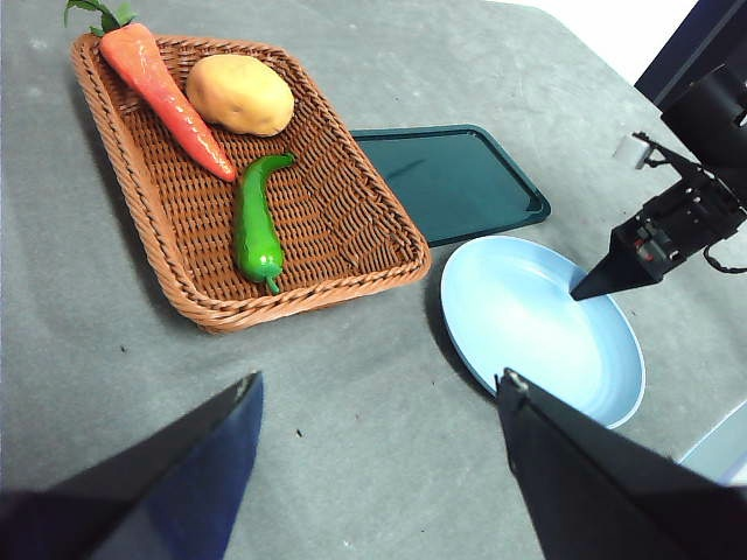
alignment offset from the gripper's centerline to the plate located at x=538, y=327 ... right by 0.14 m, then down by 0.14 m
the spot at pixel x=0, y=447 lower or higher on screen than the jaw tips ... lower
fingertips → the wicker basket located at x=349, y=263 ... 0.31 m
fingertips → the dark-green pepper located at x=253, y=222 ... 0.28 m
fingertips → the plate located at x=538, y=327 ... 0.38 m
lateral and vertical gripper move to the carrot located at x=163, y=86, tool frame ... left by 0.17 m, then up by 0.07 m
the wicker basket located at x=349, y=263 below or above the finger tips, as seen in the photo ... above
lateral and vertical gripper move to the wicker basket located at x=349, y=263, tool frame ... left by 0.03 m, then down by 0.07 m
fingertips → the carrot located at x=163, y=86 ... 0.37 m
